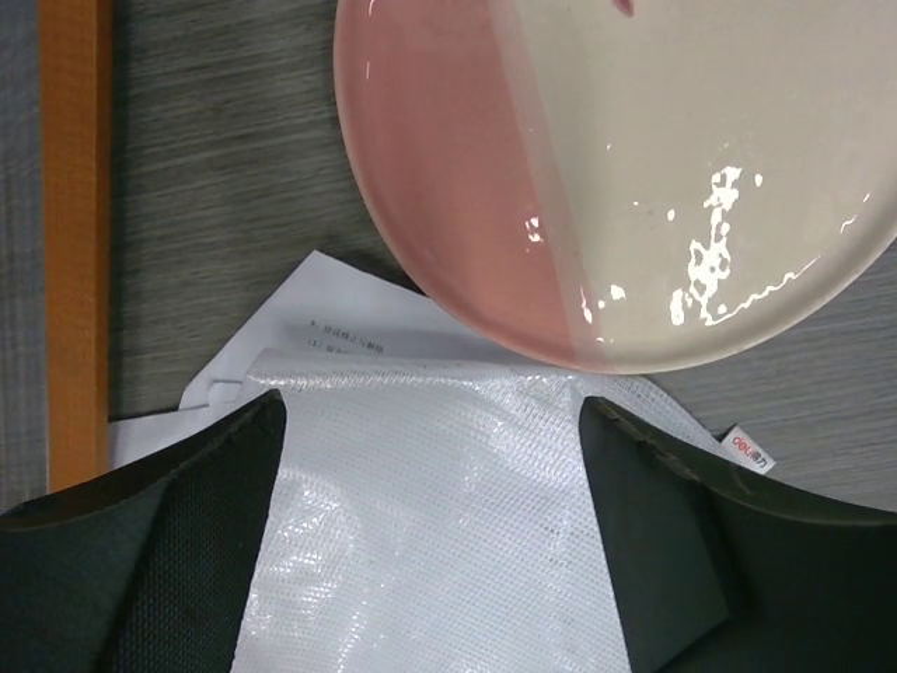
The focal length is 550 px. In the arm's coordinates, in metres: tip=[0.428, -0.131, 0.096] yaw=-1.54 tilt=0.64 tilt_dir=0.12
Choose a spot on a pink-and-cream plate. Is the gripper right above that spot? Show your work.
Pink-and-cream plate: at (631, 168)
Going straight down, the gripper lands at: (452, 340)
Offset right in the picture ≈ 0.066 m
Offset up in the picture ≈ 0.067 m
Picture right, in the arm's axes = (cos(yaw), sin(yaw)) = (cos(-1.54), sin(-1.54)) = (0.031, -1.000)
Picture up, in the arm's axes = (-sin(yaw), cos(yaw)) = (1.000, 0.031)
Move = offset right * picture right + offset up * picture up = 0.066 * (0.031, -1.000) + 0.067 * (1.000, 0.031) = (0.069, -0.064) m
Goal = tip + move = (0.428, -0.131) + (0.069, -0.064) = (0.497, -0.195) m
Distance to move = sqrt(0.069^2 + (-0.064)^2) = 0.094 m
Lined up (within 0.02 m)? 0.094 >= 0.02, so no
